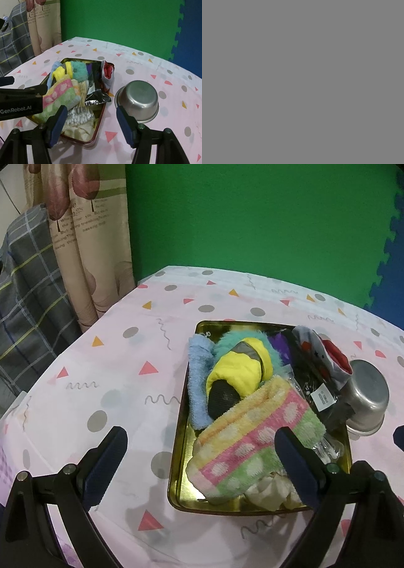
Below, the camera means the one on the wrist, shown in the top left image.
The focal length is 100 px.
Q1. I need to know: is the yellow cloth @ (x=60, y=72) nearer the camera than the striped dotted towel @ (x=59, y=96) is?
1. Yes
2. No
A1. 2.

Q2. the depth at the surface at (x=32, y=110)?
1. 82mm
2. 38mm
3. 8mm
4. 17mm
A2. 1.

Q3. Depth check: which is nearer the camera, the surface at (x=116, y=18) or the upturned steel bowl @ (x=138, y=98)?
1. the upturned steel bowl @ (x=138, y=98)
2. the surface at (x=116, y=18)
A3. 1.

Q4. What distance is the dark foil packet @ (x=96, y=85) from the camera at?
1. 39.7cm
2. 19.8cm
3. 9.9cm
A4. 2.

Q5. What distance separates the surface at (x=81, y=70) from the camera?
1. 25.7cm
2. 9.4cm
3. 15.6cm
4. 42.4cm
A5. 1.

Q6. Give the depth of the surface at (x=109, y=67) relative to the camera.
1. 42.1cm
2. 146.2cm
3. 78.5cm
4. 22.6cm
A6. 4.

